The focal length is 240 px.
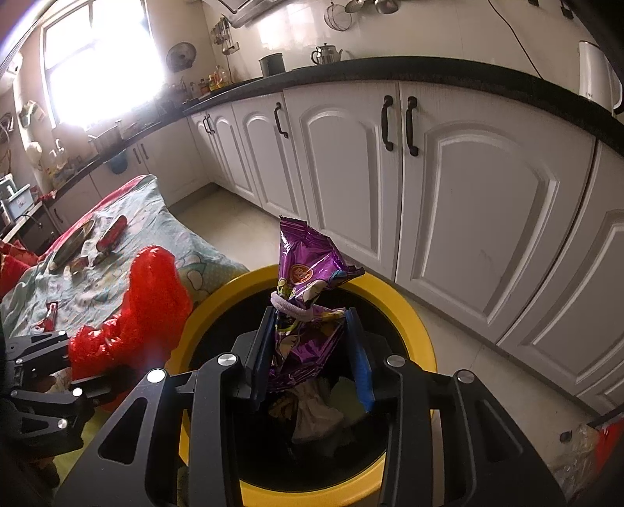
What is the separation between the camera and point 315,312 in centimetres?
10.7

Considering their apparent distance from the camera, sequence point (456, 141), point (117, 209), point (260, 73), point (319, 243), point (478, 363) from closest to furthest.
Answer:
1. point (319, 243)
2. point (456, 141)
3. point (117, 209)
4. point (478, 363)
5. point (260, 73)

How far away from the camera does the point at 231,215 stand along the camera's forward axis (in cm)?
145.1

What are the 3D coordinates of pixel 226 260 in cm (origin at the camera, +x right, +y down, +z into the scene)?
(-11.4, 0.6, 31.3)

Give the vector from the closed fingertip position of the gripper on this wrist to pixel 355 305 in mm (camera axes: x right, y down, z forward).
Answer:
(51, 20, 138)

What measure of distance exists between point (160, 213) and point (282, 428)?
41.0cm

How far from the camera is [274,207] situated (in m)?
1.116

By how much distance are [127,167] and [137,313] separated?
5.684ft

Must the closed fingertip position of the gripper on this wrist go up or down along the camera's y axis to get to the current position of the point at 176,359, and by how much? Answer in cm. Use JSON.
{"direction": "down", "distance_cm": 7.9}

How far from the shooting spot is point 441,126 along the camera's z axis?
0.348 meters

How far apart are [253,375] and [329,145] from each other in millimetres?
647

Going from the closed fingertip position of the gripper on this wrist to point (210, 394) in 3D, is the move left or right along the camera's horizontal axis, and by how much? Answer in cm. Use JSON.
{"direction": "left", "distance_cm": 3.1}

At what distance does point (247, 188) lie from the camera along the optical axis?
124.2 cm

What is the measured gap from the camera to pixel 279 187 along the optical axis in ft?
3.199

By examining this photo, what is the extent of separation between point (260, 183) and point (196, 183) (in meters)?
0.905

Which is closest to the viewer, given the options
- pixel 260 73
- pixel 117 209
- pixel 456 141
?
pixel 456 141

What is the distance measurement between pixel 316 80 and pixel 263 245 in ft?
2.739

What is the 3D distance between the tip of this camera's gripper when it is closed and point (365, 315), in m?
0.151

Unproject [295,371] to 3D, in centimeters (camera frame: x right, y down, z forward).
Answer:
(-0.6, 5.2, 9.9)

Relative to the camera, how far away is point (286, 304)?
0.325 feet

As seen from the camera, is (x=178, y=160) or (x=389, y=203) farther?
(x=178, y=160)

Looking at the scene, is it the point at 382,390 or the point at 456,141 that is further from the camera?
the point at 456,141

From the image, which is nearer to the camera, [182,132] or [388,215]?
[388,215]

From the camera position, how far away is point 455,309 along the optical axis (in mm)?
574

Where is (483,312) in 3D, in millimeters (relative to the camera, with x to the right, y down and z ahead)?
(455, 149, 495)

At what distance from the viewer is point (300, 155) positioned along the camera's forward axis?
2.417 feet

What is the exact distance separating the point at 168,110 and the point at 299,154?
174.2cm
